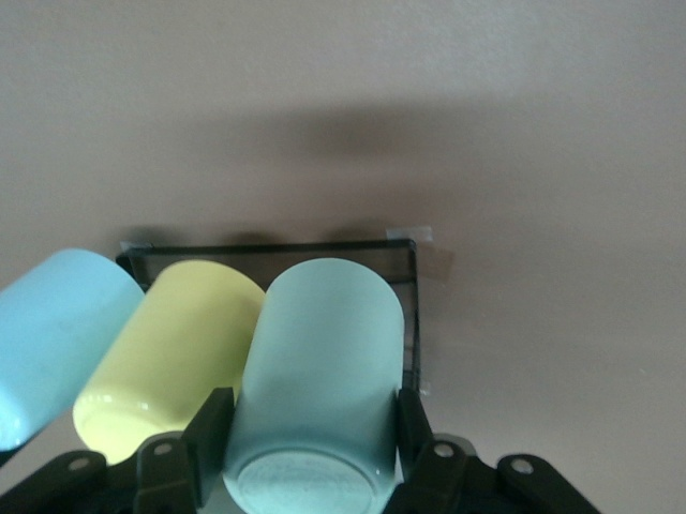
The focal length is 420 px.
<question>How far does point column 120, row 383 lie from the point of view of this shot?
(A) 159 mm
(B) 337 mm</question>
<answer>(A) 159 mm</answer>
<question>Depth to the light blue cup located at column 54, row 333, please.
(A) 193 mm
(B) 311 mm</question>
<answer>(A) 193 mm</answer>
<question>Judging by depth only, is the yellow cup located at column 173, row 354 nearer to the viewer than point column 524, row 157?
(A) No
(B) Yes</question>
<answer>(B) Yes</answer>
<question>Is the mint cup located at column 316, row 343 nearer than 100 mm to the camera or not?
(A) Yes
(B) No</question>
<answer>(B) No</answer>
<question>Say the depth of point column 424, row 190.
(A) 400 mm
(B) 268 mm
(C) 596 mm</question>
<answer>(B) 268 mm</answer>
